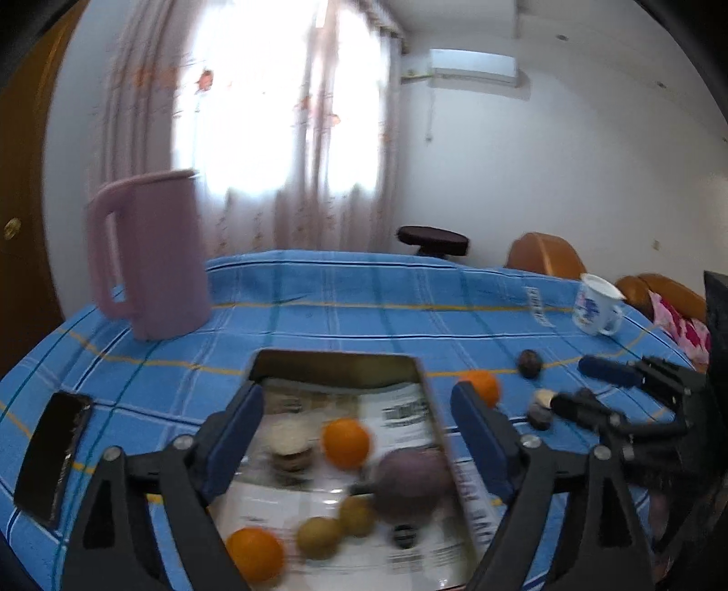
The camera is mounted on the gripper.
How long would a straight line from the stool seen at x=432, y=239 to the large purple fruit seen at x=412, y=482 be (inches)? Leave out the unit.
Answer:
81.3
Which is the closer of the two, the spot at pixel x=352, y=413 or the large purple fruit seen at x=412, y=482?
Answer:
large purple fruit seen at x=412, y=482
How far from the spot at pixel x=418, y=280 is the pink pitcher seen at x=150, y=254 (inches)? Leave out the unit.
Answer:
15.6
